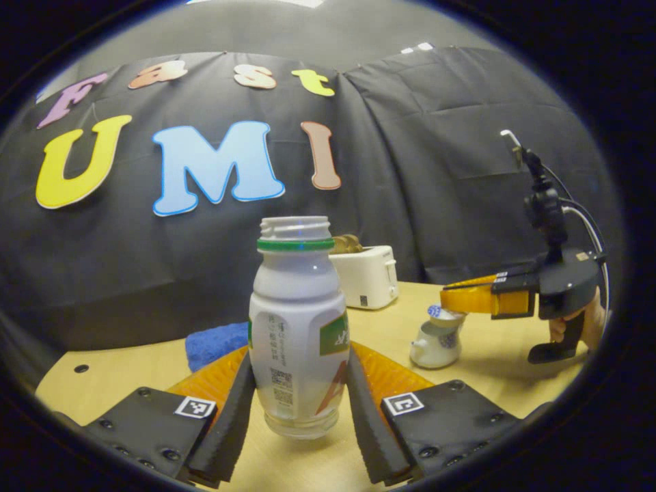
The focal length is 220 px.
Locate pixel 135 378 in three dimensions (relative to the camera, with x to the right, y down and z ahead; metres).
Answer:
(-0.364, 0.306, 0.220)

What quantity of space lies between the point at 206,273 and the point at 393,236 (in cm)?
68.9

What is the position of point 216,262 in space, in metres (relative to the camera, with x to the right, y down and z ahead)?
(-0.290, 0.050, 0.515)

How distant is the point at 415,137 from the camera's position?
764 millimetres

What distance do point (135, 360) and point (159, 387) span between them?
170 millimetres

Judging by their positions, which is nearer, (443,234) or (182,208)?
(182,208)

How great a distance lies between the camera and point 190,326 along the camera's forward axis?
461 mm

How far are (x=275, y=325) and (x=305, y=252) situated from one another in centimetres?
4.0

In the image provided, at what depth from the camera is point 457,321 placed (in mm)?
240

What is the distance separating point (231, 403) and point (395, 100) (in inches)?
45.59

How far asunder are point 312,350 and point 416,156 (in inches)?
36.25

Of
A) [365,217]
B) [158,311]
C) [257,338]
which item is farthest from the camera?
[365,217]

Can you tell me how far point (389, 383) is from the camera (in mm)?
81

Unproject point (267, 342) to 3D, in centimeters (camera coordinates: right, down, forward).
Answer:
(-2.7, 5.3, 9.2)

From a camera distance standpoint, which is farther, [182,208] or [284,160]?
[284,160]

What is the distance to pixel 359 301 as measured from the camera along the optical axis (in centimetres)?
55.0

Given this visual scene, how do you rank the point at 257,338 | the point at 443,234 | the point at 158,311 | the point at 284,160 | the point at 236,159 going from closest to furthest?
the point at 257,338, the point at 158,311, the point at 236,159, the point at 284,160, the point at 443,234

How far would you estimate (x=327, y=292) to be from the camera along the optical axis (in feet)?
0.320

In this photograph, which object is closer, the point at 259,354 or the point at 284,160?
the point at 259,354

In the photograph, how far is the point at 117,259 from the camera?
0.356m

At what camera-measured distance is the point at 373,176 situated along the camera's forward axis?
0.862 meters

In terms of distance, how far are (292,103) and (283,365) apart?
93.2cm

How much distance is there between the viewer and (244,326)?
45.8 cm
